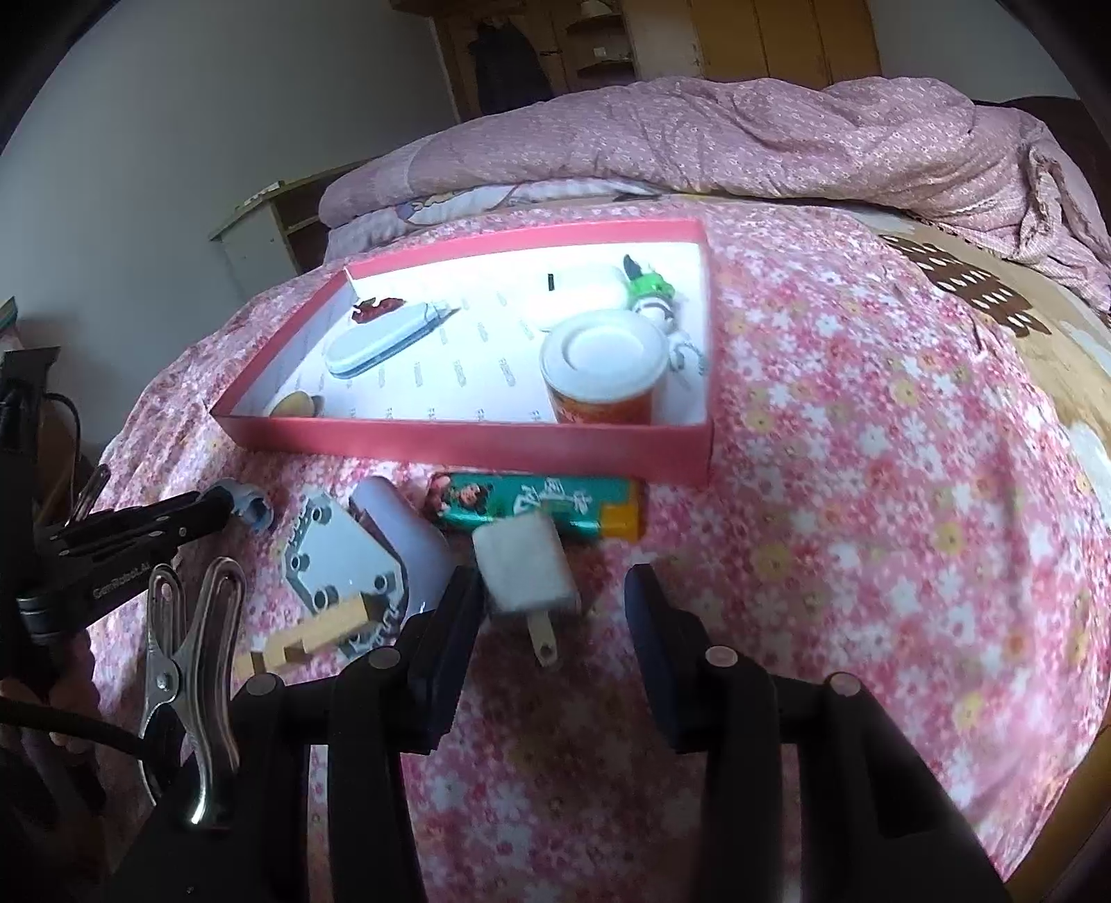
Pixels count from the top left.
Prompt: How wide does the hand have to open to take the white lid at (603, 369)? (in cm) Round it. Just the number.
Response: 4

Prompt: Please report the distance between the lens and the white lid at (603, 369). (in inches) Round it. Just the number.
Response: 5

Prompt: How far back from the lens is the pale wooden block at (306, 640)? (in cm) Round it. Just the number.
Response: 12

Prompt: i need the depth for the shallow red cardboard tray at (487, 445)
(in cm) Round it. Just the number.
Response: 15

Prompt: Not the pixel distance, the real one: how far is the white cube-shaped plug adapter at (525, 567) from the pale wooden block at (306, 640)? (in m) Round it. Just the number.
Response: 0.08

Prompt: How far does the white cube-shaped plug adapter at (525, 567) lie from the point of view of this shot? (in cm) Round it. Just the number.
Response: 12

